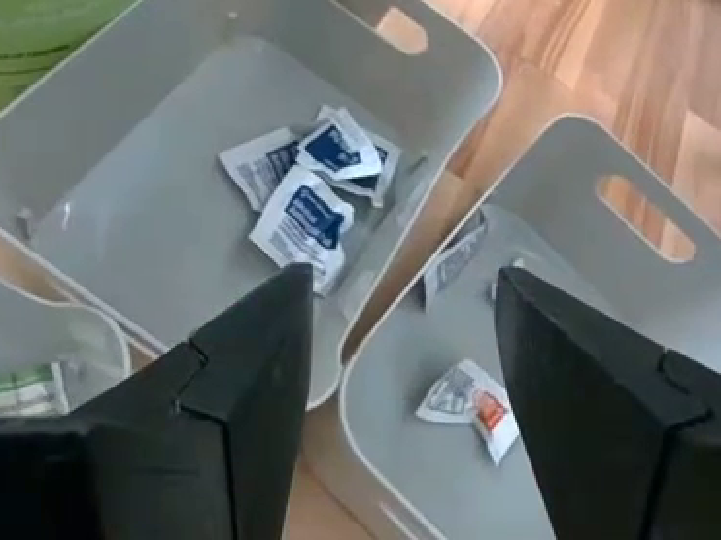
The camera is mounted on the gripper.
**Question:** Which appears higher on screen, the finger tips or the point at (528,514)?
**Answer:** The finger tips

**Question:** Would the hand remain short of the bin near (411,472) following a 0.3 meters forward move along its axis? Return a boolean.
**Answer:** False

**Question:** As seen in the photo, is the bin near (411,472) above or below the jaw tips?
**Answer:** Below

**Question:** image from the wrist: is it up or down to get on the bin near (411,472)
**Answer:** down

